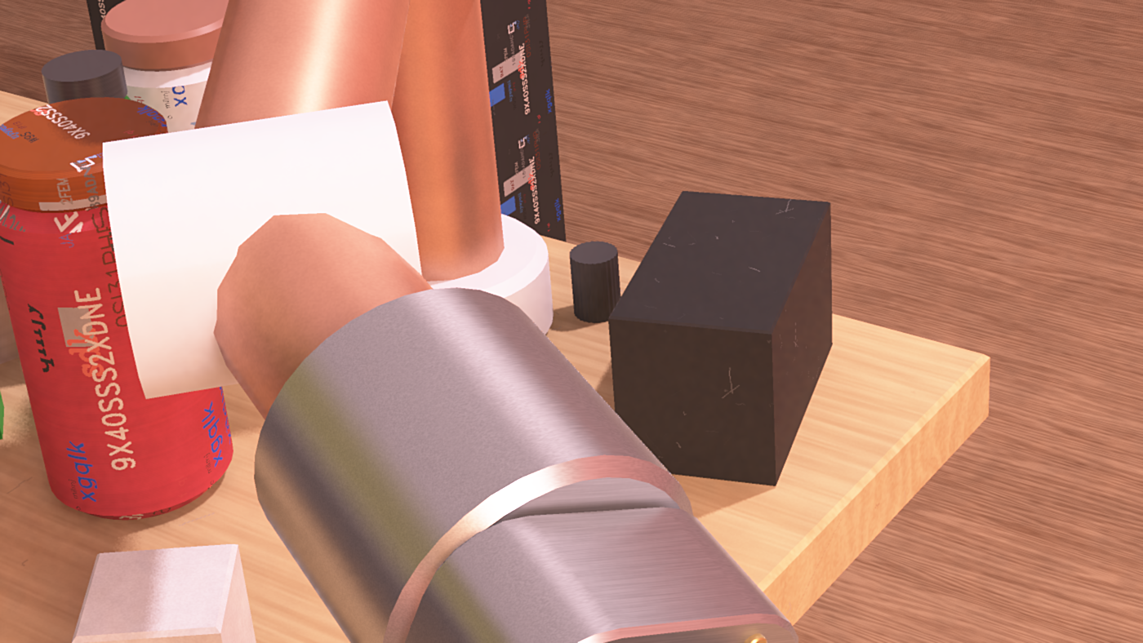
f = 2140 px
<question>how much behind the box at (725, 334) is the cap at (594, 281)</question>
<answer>12.2cm.</answer>
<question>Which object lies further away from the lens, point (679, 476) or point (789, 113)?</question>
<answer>Point (789, 113).</answer>
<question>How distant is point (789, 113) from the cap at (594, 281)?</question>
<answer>216.7cm.</answer>
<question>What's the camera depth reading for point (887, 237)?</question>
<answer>262.8cm.</answer>
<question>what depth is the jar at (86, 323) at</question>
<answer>70.1cm.</answer>
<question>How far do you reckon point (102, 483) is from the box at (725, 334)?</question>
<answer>21.9cm.</answer>
